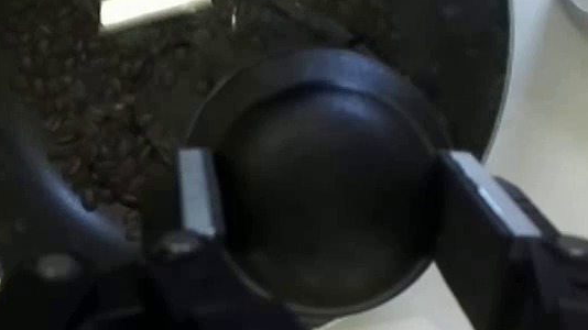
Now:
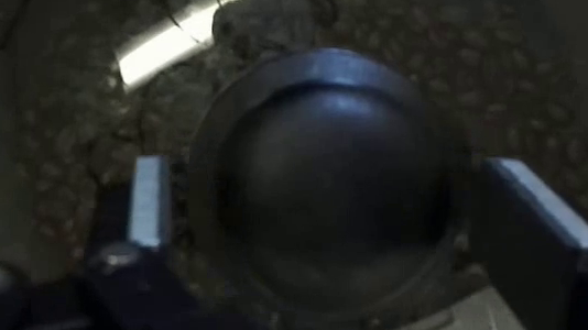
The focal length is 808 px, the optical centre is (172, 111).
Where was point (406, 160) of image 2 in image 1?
moved
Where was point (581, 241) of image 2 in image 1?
on the gripper
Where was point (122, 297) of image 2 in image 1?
on the gripper
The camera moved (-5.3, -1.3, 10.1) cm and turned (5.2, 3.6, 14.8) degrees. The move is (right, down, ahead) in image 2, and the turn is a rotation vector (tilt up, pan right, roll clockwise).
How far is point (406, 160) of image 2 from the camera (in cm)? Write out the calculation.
Same point in image 1: it moved, so can't triangulate
Depth ≈ 15.9 cm
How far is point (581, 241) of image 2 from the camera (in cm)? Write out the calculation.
Same point in image 1: it moves with the camera, so can't triangulate
Depth ≈ 13.2 cm
